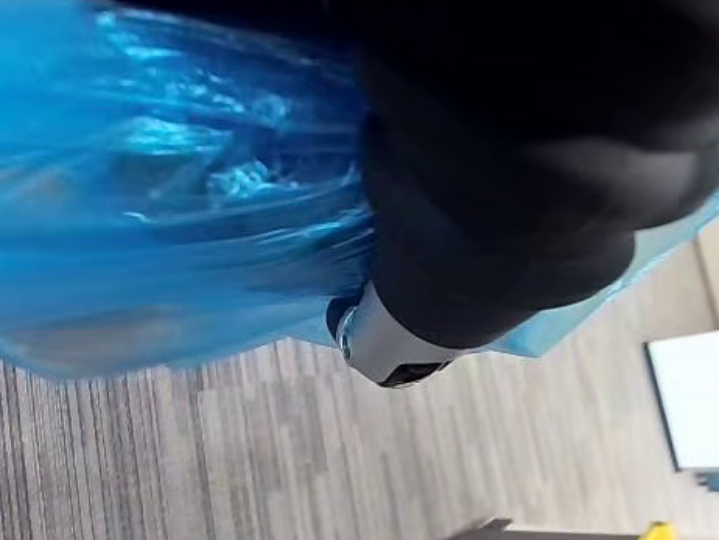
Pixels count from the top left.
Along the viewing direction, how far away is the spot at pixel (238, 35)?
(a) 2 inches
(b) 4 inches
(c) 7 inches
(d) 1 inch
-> (b)
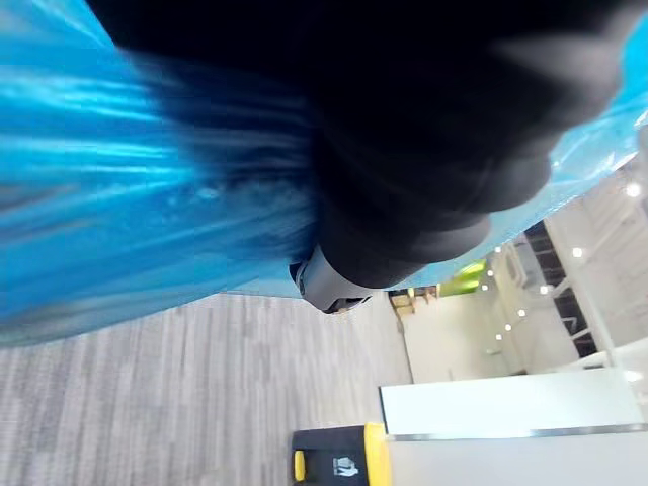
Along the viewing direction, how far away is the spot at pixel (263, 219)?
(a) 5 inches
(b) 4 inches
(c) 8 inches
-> (b)
